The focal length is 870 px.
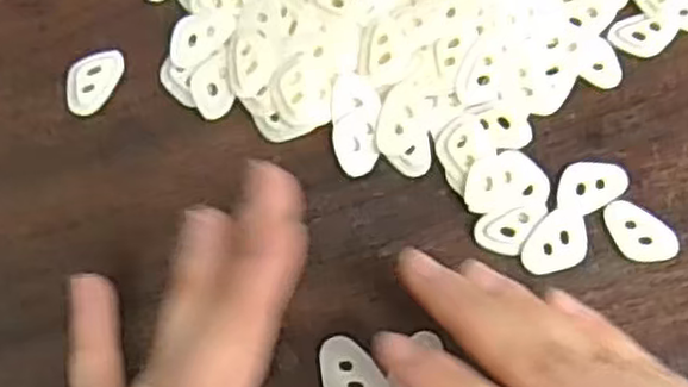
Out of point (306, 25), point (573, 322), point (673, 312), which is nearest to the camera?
point (573, 322)

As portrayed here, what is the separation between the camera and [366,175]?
0.294 m

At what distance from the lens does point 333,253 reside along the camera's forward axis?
0.282 metres

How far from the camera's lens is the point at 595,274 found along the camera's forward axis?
279mm

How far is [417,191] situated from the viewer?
11.50 inches

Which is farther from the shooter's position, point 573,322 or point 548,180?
point 548,180

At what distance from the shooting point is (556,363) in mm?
224

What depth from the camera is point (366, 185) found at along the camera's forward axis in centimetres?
29.3

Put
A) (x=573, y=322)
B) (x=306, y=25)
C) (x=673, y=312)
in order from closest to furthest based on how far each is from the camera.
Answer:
(x=573, y=322), (x=673, y=312), (x=306, y=25)

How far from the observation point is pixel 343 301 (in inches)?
10.83

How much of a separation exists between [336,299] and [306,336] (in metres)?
0.015

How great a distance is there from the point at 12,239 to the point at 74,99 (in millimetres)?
53

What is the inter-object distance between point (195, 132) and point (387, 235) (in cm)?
7.5

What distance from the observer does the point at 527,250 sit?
28.0cm

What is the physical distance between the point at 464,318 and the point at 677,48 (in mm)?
149

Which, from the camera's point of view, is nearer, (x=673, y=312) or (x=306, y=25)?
(x=673, y=312)

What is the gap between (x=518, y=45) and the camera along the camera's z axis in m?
0.307

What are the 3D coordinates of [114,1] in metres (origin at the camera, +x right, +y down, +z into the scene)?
(-0.083, -0.070, 0.322)

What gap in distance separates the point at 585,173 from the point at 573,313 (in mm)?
61

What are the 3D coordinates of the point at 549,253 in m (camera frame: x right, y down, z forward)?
(0.067, 0.020, 0.281)

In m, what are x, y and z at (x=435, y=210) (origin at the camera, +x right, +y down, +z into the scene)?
(0.031, 0.006, 0.289)

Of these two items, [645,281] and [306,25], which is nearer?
[645,281]

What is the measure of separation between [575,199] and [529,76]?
1.89 inches
